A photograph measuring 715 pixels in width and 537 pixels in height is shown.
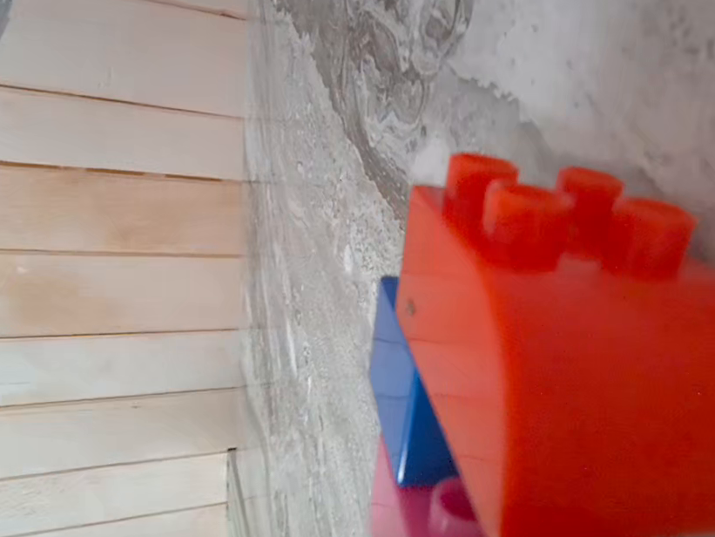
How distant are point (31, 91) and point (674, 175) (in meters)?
0.471

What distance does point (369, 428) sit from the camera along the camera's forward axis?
8.35 inches

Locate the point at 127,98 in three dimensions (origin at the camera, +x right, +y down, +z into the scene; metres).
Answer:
(-0.158, -0.109, 0.471)

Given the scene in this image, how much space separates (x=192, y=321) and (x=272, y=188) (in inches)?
8.85

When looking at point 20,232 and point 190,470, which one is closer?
point 20,232

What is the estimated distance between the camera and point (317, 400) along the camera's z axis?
11.20 inches

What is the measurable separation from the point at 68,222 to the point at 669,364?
1.664 ft

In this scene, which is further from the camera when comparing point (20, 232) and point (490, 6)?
point (20, 232)

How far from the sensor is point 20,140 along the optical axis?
469mm

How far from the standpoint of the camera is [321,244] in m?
0.266

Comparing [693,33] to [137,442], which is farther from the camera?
[137,442]

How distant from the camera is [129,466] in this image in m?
0.603

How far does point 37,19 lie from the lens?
442 mm

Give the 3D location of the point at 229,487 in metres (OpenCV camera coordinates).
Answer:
(-0.132, 0.219, 0.635)

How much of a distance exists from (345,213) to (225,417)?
430mm

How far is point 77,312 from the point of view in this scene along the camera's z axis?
1.726 ft

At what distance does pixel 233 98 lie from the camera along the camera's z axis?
488mm

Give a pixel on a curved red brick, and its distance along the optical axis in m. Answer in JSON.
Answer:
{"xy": [603, 404], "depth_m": 0.055}
